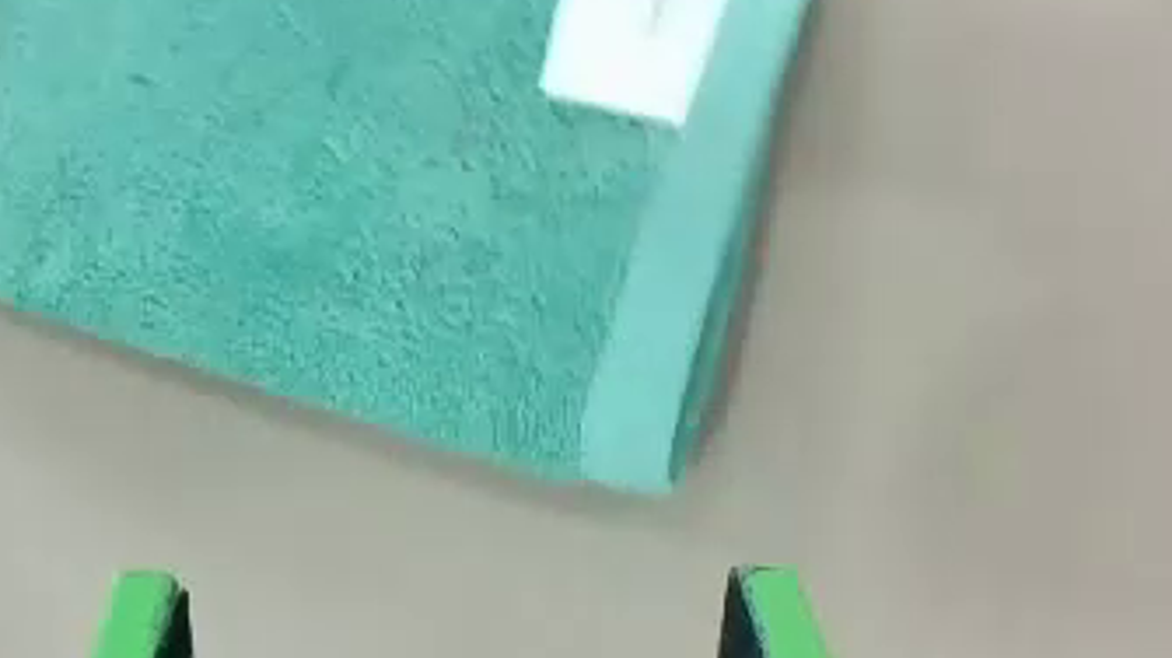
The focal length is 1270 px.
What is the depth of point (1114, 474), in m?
0.232
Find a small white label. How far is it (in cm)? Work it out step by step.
Pixel: (634, 22)
Edge pixels: (553, 18), (707, 52)
Apparent size = √((707 − 553)² + (52 − 18)²) = 158 px
True size ≈ 3.4 cm
Distance = focal length × true size / apparent size = 1270 × 3.4 / 158 = 27.3 cm
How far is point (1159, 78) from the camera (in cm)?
22.1
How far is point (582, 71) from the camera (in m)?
0.267
